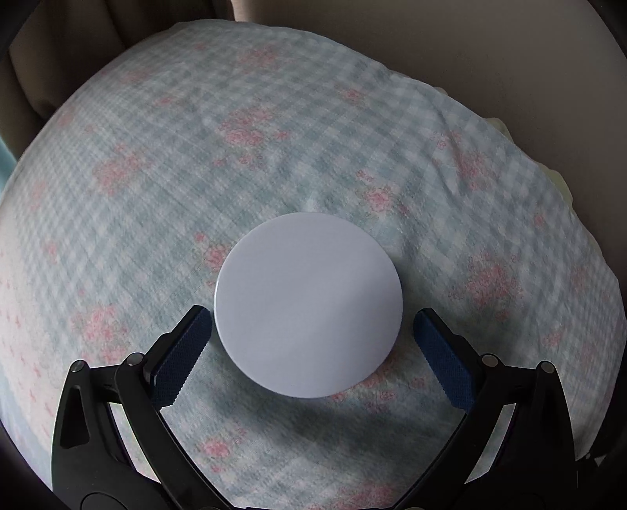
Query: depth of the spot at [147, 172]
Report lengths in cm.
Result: 11.3
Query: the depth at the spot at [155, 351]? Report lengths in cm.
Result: 6.7
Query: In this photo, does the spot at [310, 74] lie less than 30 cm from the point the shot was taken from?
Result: yes
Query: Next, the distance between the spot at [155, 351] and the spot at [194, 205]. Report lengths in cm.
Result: 7.2
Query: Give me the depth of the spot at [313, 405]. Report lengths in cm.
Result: 8.8
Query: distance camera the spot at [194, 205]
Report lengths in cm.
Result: 11.0
